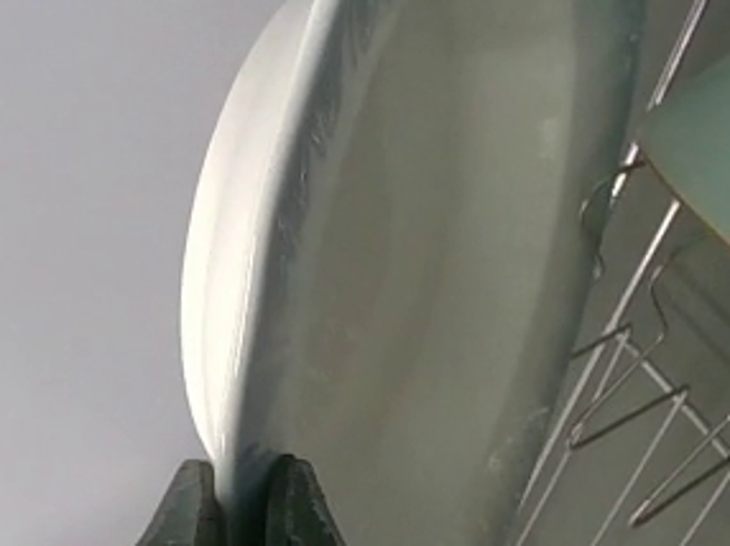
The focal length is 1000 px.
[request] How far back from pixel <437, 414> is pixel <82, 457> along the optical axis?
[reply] 41.8 centimeters
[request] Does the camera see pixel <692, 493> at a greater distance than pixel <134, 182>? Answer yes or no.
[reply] No
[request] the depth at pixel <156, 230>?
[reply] 56.4 centimeters
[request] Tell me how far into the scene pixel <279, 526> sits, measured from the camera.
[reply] 11.2 centimeters
